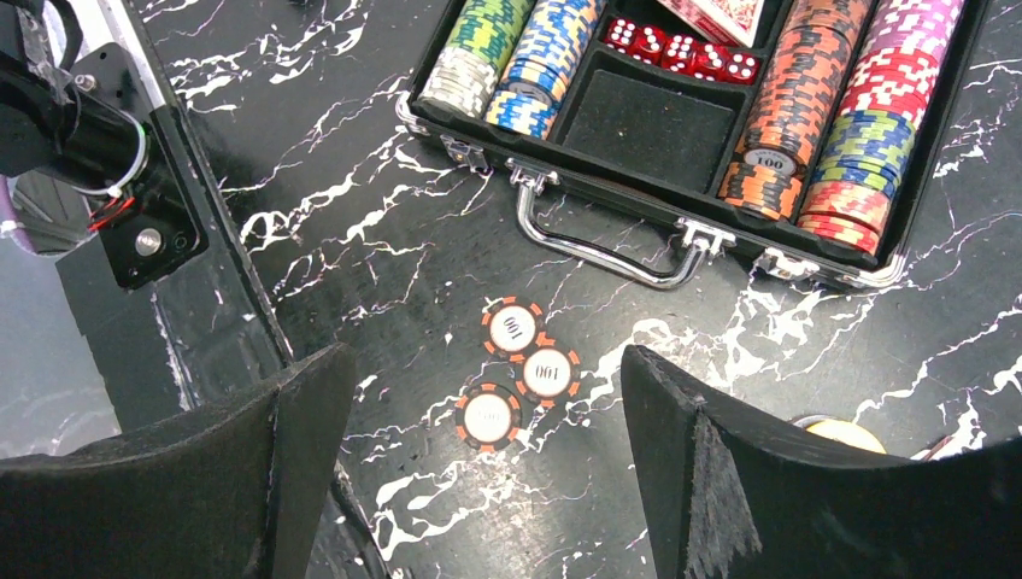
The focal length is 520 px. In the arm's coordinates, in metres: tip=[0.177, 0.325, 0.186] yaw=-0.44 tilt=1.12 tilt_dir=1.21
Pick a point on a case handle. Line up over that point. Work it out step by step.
Case handle: at (591, 256)
Where the gripper would land: (543, 390)
Offset right in the image ~ 0.032 m
Offset up in the image ~ 0.078 m
Image right, in the arm's axes = (cos(yaw), sin(yaw)) = (cos(-0.44), sin(-0.44)) = (0.905, -0.426)
Image up, in the arm's axes = (-sin(yaw), cos(yaw)) = (0.426, 0.905)
Move = offset right * image right + offset up * image up = 0.032 * (0.905, -0.426) + 0.078 * (0.426, 0.905) = (0.062, 0.057) m
Target = tip + move = (0.177, 0.325) + (0.062, 0.057) = (0.239, 0.382) m
Length of the move = sqrt(0.062**2 + 0.057**2) = 0.084 m
Lined up already (within 0.02 m)? 0.084 >= 0.02, so no
